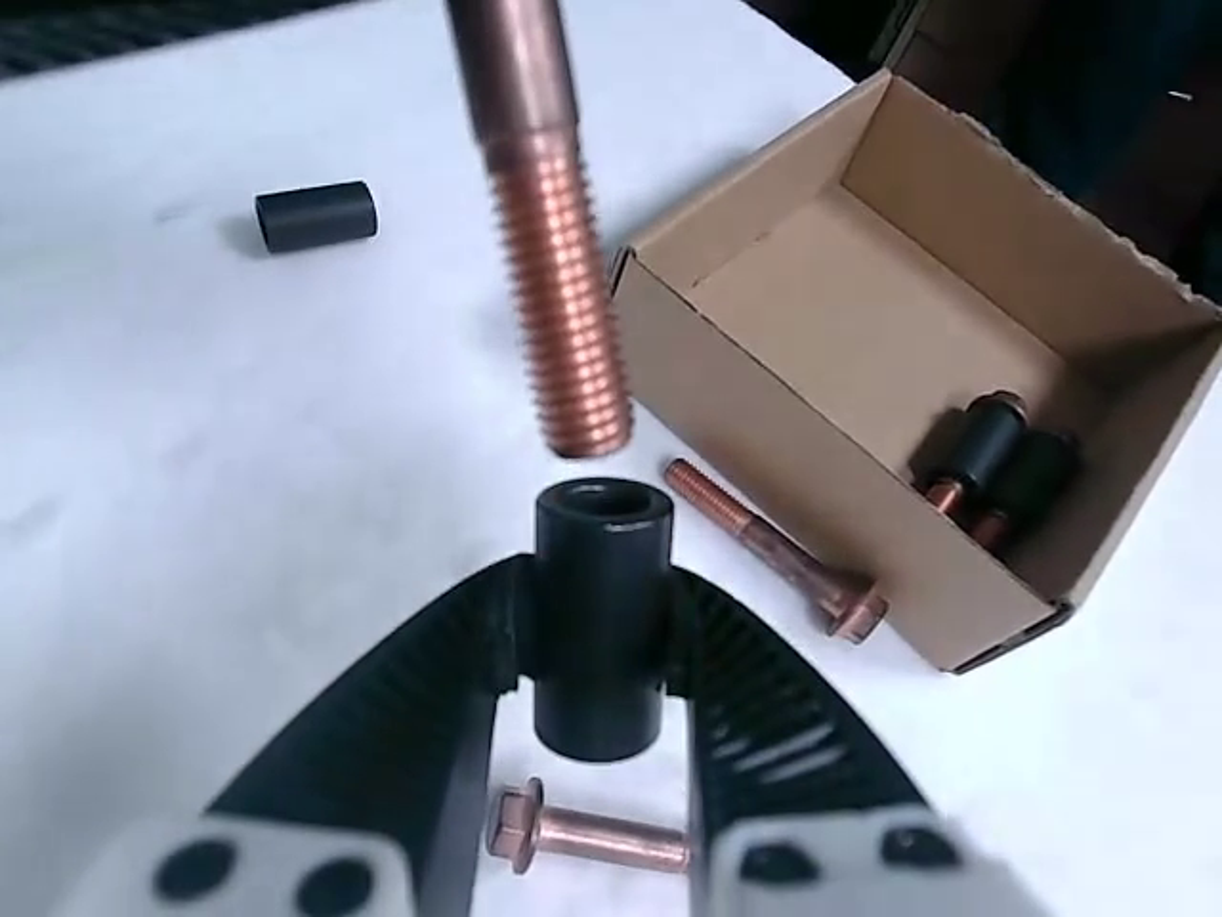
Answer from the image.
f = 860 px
[request] which one is more distant the spare sleeve at column 317, row 216 or the black sleeve at column 598, row 566
Reply in plain English.
[reply] Probably the spare sleeve.
[request] So how far away from us is the copper bolt at column 550, row 289 in this picture? Reply in plain English.
[reply] The copper bolt at column 550, row 289 sits about 9.3 centimeters away.
[request] What would you say the width of the spare sleeve at column 317, row 216 is? Reply in plain English.
[reply] My estimate is 1.8 centimeters.
